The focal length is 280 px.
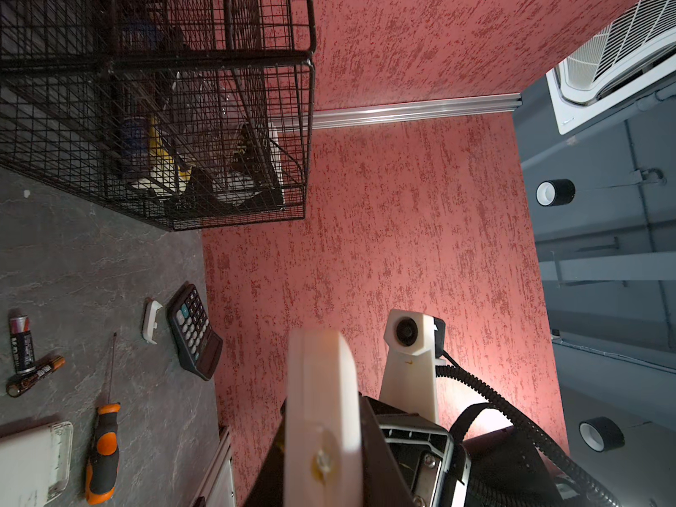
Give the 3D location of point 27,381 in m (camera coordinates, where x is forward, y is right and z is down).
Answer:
(0.211, -0.241, 0.093)

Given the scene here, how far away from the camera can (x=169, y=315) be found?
462mm

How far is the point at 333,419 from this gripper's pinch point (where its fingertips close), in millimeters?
37

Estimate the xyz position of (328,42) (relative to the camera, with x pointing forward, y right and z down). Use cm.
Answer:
(54.6, -1.8, -38.1)

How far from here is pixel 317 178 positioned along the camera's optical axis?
0.794 m

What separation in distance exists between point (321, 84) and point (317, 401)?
0.732 m

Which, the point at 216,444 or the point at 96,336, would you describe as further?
the point at 216,444

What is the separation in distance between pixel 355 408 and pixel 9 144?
338 mm

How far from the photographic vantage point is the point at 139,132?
1.170 feet

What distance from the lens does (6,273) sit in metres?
0.213

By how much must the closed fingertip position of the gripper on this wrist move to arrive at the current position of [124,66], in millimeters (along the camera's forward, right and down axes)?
(46, -104, -139)

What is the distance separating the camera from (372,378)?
779 mm

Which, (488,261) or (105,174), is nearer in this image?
(105,174)

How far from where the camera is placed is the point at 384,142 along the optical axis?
82.7cm

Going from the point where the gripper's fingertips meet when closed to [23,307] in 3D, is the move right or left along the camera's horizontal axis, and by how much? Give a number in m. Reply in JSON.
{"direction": "left", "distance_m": 0.255}

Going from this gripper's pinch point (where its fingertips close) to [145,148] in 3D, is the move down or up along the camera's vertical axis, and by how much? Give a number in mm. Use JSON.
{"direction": "up", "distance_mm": 177}

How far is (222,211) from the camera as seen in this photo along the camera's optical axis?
510 millimetres

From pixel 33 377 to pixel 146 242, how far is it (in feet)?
0.799

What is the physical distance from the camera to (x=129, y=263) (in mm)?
379

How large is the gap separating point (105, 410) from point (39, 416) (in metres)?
0.066

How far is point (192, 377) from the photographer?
0.540 m

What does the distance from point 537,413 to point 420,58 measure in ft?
3.063

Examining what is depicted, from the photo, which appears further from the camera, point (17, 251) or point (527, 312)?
point (527, 312)

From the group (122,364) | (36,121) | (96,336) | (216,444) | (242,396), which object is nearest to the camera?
(36,121)

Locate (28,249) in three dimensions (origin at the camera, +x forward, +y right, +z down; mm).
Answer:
(233, -266, -4)

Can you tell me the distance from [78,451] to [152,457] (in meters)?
0.144

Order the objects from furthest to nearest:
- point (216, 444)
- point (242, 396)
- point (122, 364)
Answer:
point (242, 396)
point (216, 444)
point (122, 364)
